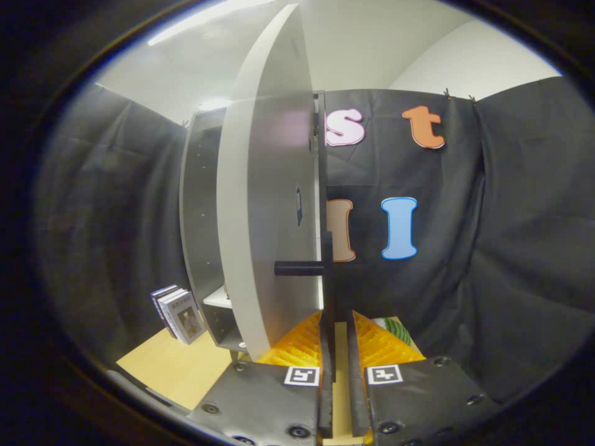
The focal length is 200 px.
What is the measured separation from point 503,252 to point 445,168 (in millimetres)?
499

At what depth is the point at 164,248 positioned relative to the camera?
0.957 meters

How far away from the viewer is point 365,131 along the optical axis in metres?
0.794

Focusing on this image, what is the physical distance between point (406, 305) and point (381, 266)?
0.290m

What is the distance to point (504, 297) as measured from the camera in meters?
0.443

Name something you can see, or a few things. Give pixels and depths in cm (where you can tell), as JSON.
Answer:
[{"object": "white shelf", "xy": [218, 299], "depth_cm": 52.7}, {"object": "short black stub", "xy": [299, 268]}, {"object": "tan wooden table", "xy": [174, 365]}, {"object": "white shoe cabinet door", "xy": [264, 185]}, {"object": "long black bar handle", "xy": [328, 272]}]

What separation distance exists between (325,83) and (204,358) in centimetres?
256.9

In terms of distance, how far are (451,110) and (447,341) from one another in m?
1.499

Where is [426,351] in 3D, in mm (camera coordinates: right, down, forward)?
(760, 941, 831)

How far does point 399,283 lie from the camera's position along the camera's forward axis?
0.821m

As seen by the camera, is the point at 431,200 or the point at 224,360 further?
the point at 431,200

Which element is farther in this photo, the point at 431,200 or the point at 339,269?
the point at 339,269

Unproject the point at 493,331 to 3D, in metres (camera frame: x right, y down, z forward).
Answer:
(0.845, 0.569, 0.446)

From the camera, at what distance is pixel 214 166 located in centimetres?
62.1

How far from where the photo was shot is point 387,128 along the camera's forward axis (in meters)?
0.763

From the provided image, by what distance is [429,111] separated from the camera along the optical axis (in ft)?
2.214

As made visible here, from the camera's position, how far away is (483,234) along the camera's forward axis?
0.616m

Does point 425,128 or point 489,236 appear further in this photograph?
point 425,128
